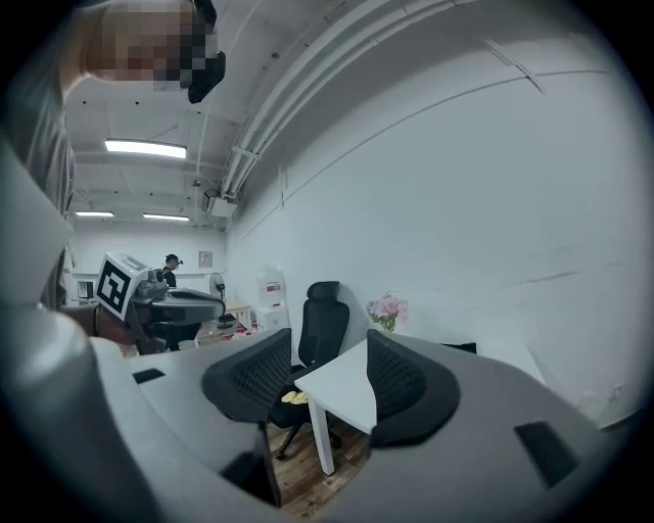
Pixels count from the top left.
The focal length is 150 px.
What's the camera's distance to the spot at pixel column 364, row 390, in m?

About 0.470 m.

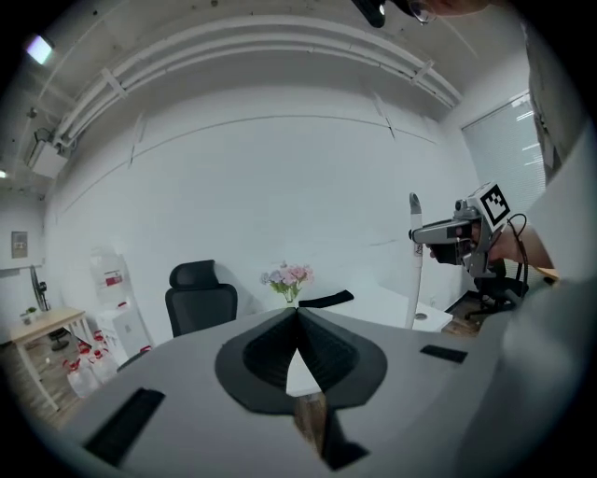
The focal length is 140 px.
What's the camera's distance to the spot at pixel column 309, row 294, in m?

About 0.908 m.

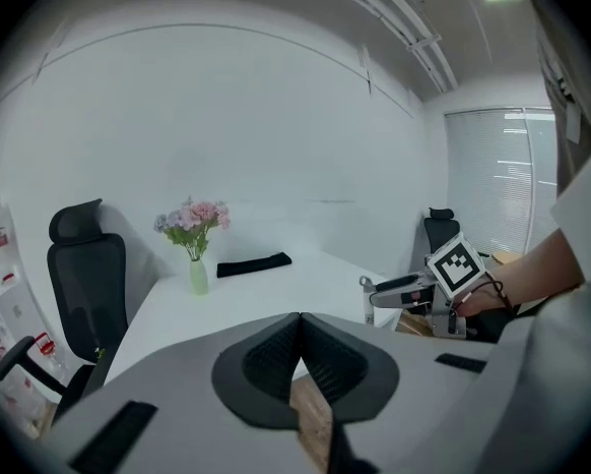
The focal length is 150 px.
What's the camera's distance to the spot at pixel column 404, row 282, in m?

About 0.274 m.

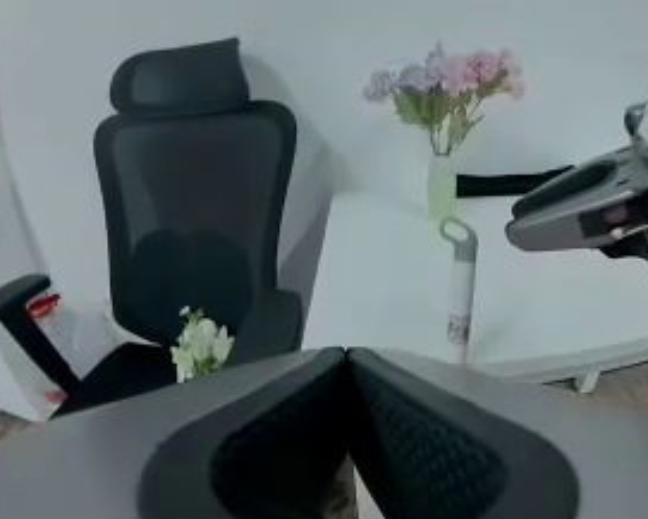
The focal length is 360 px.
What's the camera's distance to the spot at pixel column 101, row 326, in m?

About 1.116 m.

